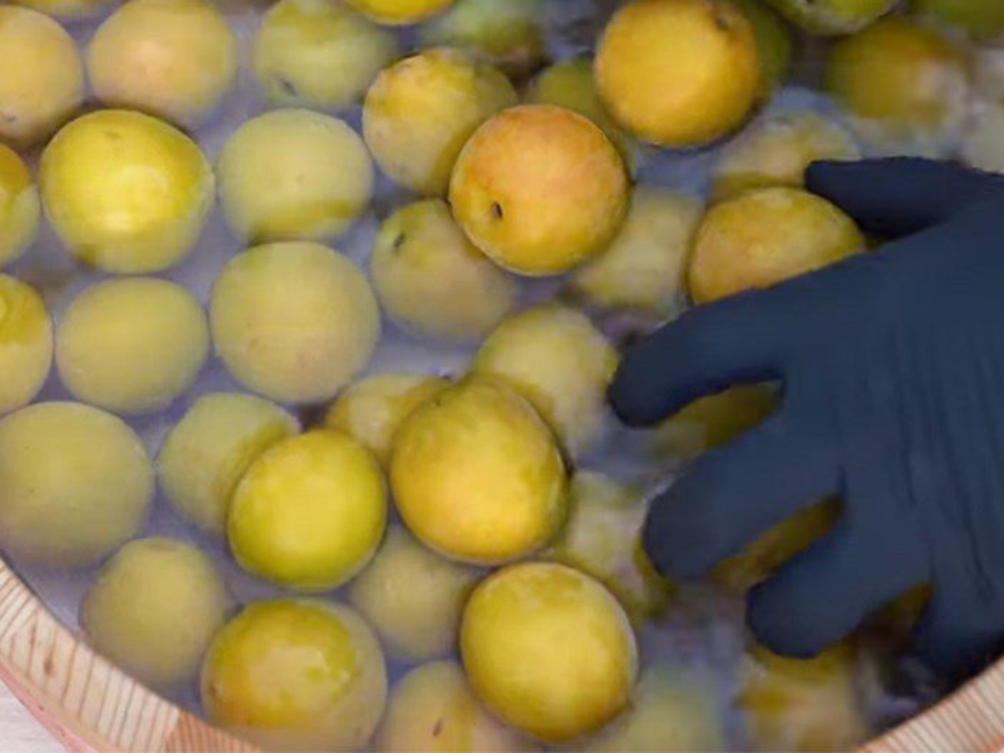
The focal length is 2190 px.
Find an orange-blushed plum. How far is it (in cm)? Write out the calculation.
Location: (479, 474)
Opposite edges: (429, 400), (531, 553)
Size in pixels = sqrt((531 - 429)^2 + (553 - 400)^2) = 184 px
Actual size: about 4.4 cm
Distance = focal length * actual size / size in pixels = 2190 * 4.4 / 184 = 52.4 cm
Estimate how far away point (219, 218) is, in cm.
57.6
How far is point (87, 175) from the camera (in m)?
0.551
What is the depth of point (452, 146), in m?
0.573
